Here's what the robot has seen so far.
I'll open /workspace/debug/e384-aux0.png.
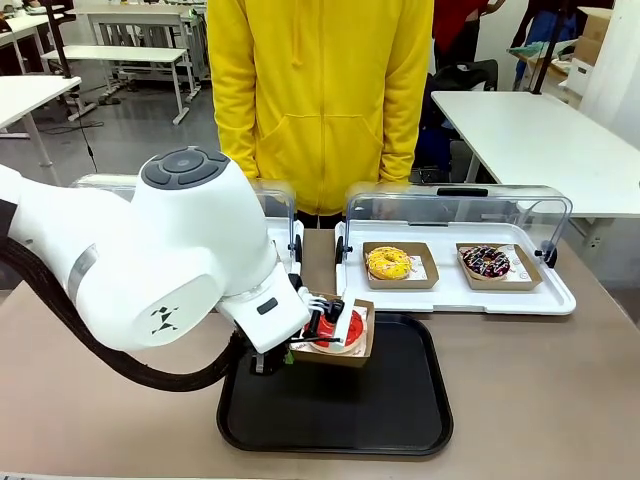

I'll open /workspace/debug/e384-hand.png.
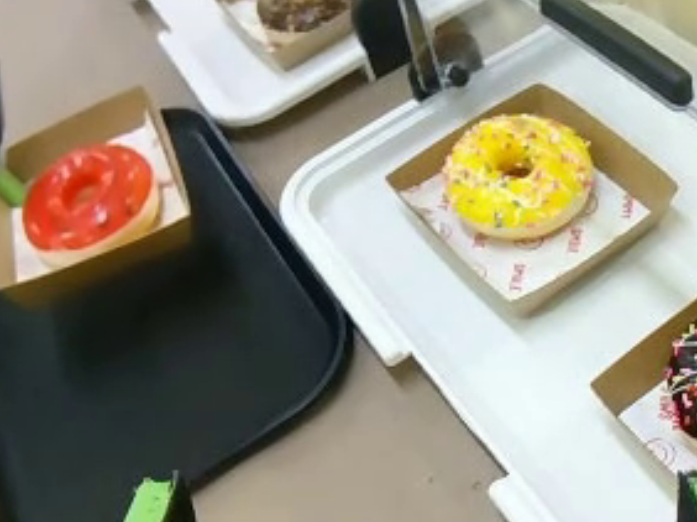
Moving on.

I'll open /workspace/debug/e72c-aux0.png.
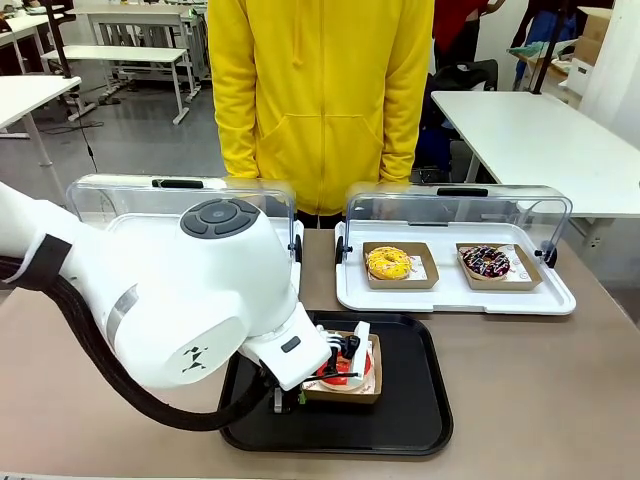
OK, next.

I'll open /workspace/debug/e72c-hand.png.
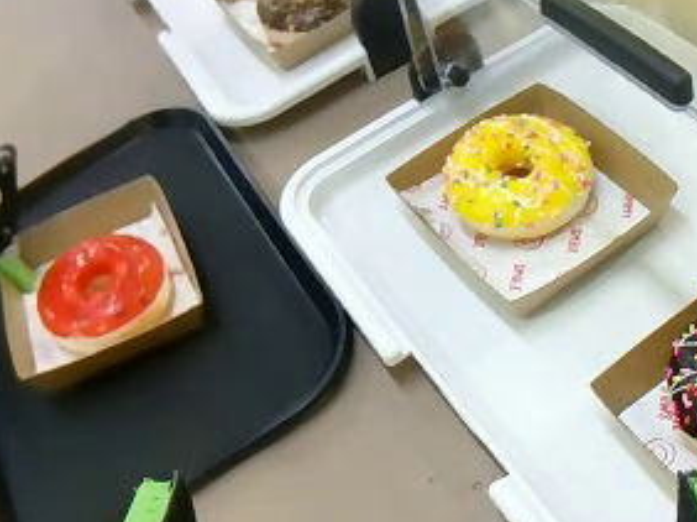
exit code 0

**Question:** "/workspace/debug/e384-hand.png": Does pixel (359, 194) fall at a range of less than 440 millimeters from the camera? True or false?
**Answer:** false

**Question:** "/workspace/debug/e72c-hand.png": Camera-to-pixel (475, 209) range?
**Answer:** The camera is 573 millimeters from pixel (475, 209).

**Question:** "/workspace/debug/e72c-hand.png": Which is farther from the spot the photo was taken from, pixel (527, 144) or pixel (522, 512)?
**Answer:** My answer is pixel (527, 144).

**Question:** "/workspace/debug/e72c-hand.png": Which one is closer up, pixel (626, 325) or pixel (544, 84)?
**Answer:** Pixel (626, 325) is the nearer one.

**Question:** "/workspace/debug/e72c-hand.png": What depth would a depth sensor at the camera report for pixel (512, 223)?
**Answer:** I'd estimate 557 millimeters.

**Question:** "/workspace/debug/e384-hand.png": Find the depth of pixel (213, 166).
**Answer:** 772 millimeters, roughly.

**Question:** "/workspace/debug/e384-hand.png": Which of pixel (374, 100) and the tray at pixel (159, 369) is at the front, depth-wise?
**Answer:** Pretty sure it's the tray at pixel (159, 369).

